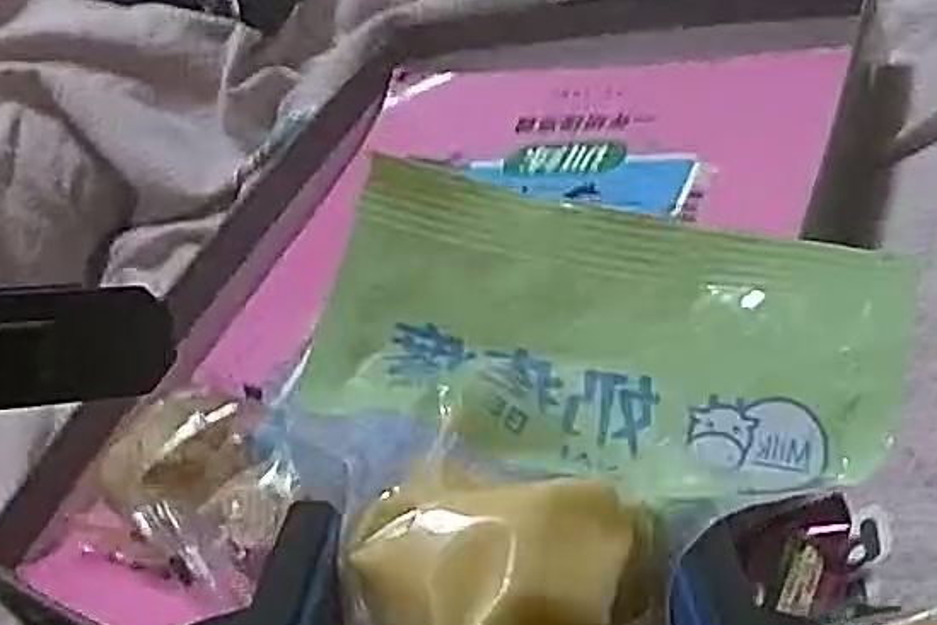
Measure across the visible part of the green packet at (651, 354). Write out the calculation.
Physical span ≈ 7.9 cm
Edges: (331, 292), (902, 403)
Span in the image = √((902 - 331)² + (403 - 292)²) = 582 px
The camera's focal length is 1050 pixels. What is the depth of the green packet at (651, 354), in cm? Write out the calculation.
Distance from the camera = focal length × physical span / span in the image = 1050 × 7.9 / 582 = 14.3 cm
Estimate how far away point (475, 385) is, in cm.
13.4
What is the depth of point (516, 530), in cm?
10.6
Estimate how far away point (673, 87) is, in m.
0.401
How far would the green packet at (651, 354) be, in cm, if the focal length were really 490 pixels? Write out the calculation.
Distance from the camera = focal length × physical span / span in the image = 490 × 7.9 / 582 = 6.7 cm
